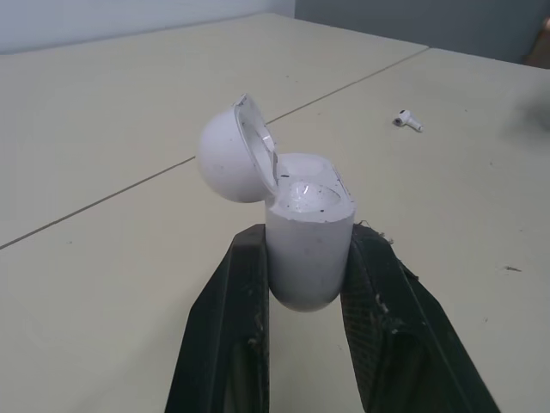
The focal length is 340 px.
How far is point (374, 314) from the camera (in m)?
0.063
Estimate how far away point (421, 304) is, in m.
0.064
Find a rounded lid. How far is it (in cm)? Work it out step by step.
Pixel: (235, 155)
Endpoints: (217, 115), (257, 200)
Span in pixels = sqrt((257 - 217)^2 + (200 - 115)^2) = 94 px
Real span: about 2.1 cm
Depth = focal length * real span / span in pixels = 340 * 2.1 / 94 = 7.6 cm
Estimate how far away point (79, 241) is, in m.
0.193
